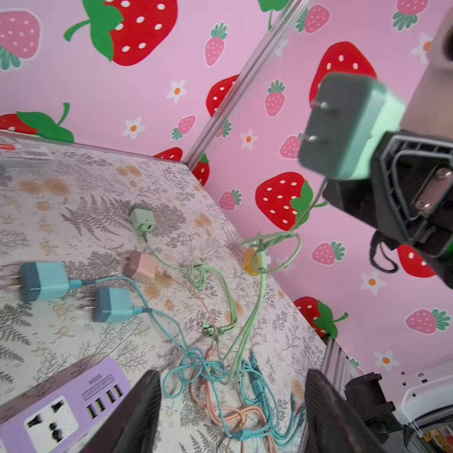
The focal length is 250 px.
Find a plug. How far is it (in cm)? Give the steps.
Pixel: (345, 129)
Endpoints: (310, 113), (380, 139)
Apparent size = sqrt((380 - 310)^2 + (139 - 113)^2) = 75 px
Real size ≈ 3.6 cm
Distance from the camera = focal length * real size / apparent size = 250 * 3.6 / 75 = 12.0 cm
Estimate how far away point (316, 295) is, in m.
0.798
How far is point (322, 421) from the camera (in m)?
0.075
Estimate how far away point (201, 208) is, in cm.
75.4
